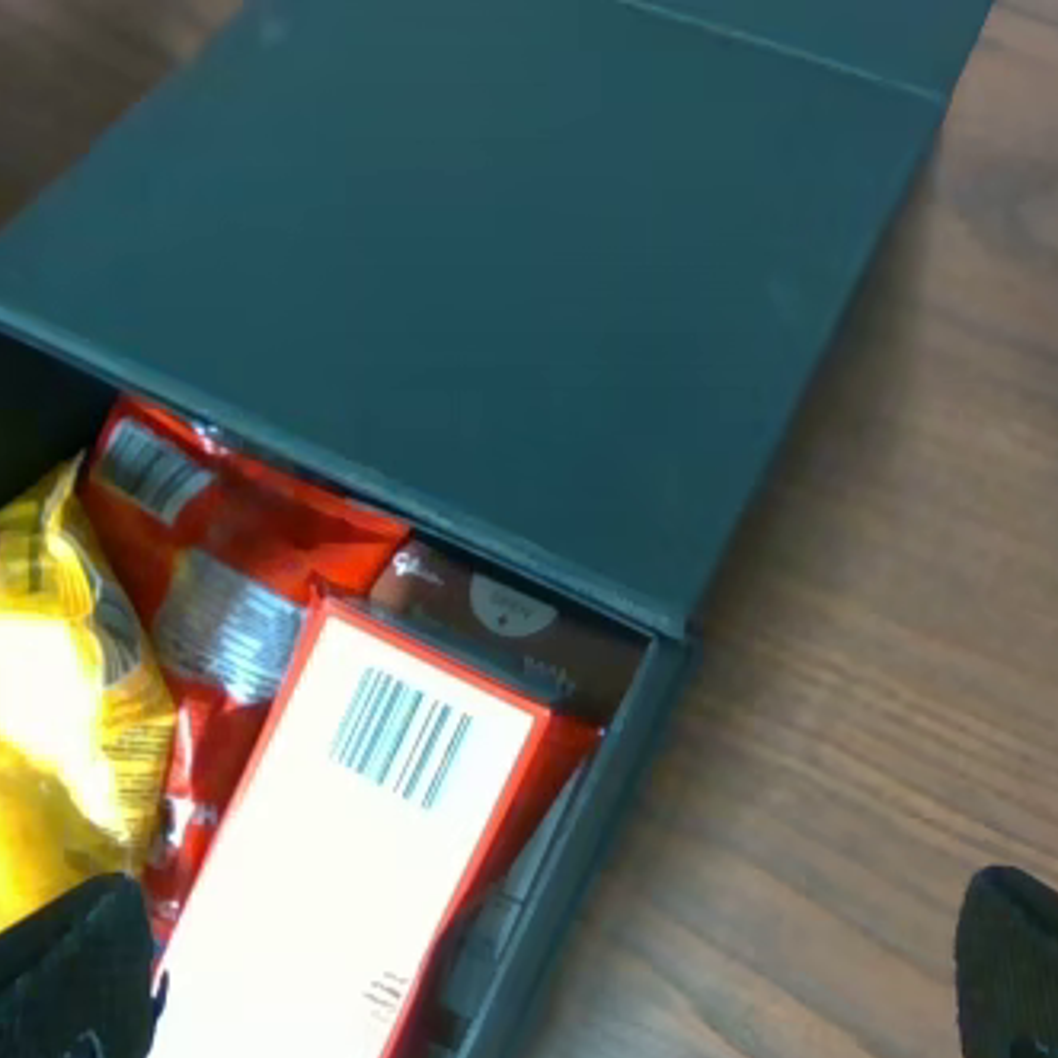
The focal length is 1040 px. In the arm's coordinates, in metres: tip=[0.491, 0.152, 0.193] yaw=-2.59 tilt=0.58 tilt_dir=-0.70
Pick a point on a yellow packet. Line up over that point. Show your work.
Yellow packet: at (20, 704)
Spot straight below the gripper: (686, 777)
Offset right in the picture ≈ -0.154 m
Offset up in the picture ≈ 0.020 m
Picture right, in the arm's axes = (cos(yaw), sin(yaw)) = (cos(-2.59), sin(-2.59)) = (-0.852, -0.524)
Picture up, in the arm's axes = (-sin(yaw), cos(yaw)) = (0.524, -0.852)
Move = offset right × picture right + offset up × picture up = -0.154 × (-0.852, -0.524) + 0.020 × (0.524, -0.852) = (0.142, 0.064) m
New position = tip + move = (0.491, 0.152) + (0.142, 0.064) = (0.633, 0.216) m
Length of the move = √(0.142² + 0.064²) = 0.156 m
Lined up to begin with (within 0.02 m)? 0.156 ≥ 0.02, so no
